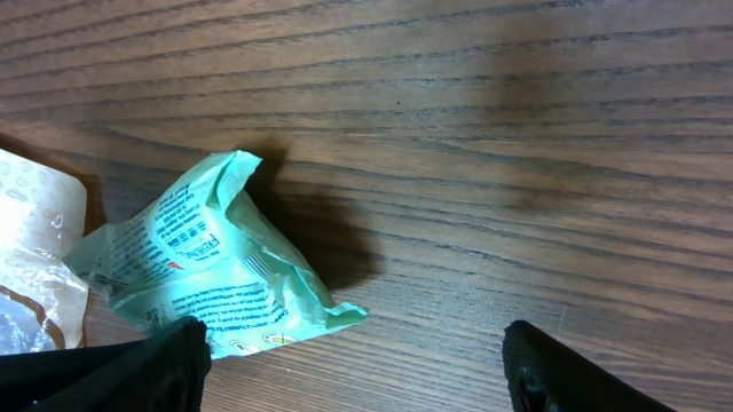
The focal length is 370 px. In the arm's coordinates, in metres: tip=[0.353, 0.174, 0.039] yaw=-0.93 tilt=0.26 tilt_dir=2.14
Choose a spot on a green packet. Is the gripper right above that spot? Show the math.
Green packet: pixel (197, 259)
Spot straight below the gripper: (397, 249)
Offset right in the picture ≈ -0.064 m
Offset up in the picture ≈ 0.003 m
Picture right, in the arm's axes = (cos(yaw), sin(yaw)) = (cos(-0.93), sin(-0.93)) = (0.598, -0.802)
Picture up, in the arm's axes = (-sin(yaw), cos(yaw)) = (0.802, 0.598)
Move = offset right × picture right + offset up × picture up = -0.064 × (0.598, -0.802) + 0.003 × (0.802, 0.598) = (-0.036, 0.053) m
Target = tip + move = (0.353, 0.174) + (-0.036, 0.053) = (0.317, 0.227) m
Distance to move = √((-0.036)² + 0.053²) = 0.064 m
Lined up (within 0.02 m)? 0.064 ≥ 0.02, so no
